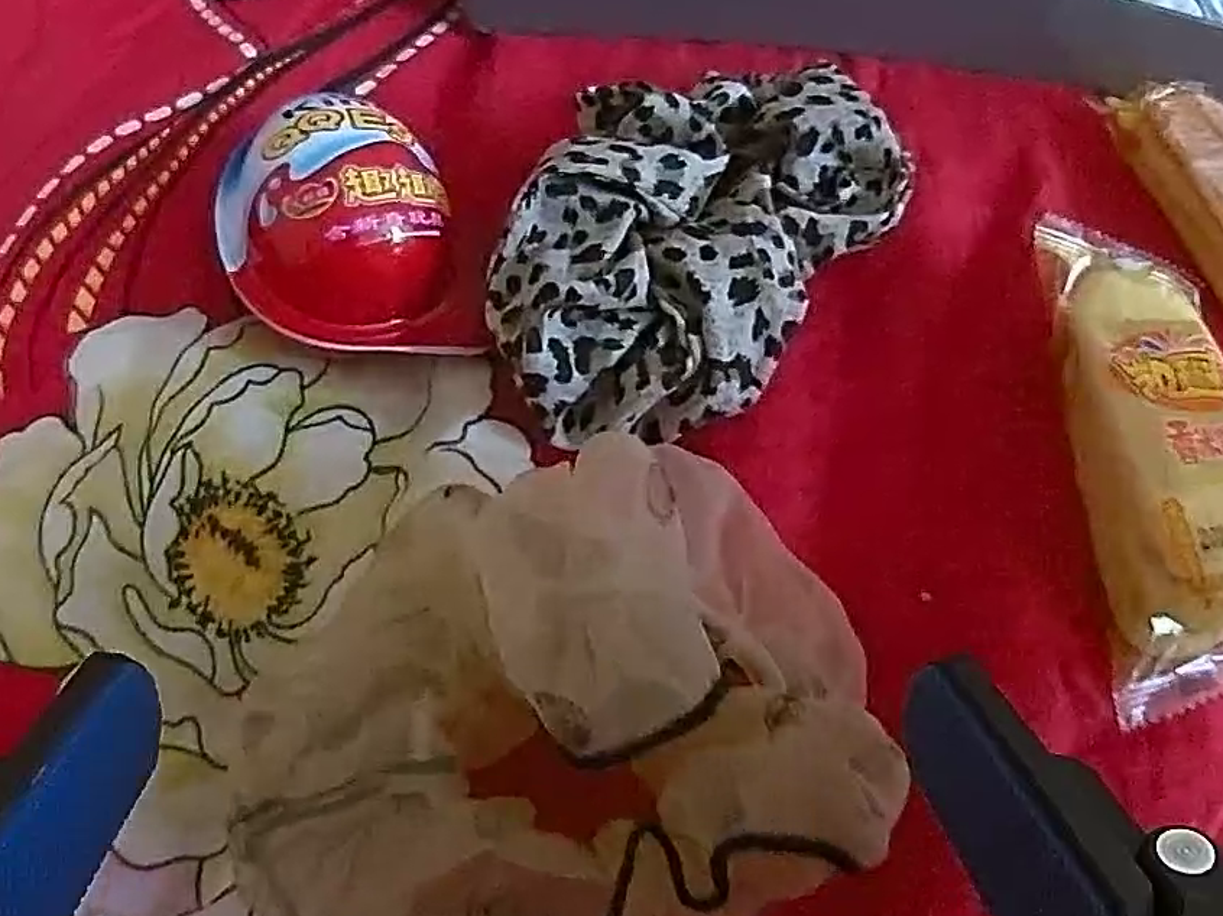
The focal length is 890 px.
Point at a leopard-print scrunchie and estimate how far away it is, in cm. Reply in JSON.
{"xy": [681, 250], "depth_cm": 17.0}
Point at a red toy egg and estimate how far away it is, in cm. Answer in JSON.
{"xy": [344, 227], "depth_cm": 17.4}
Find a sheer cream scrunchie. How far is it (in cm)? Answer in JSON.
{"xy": [594, 740], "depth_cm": 11.0}
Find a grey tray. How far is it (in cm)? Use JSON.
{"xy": [842, 5], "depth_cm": 21.8}
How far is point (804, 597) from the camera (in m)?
0.12
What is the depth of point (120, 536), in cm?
16.7
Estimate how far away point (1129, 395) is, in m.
0.14
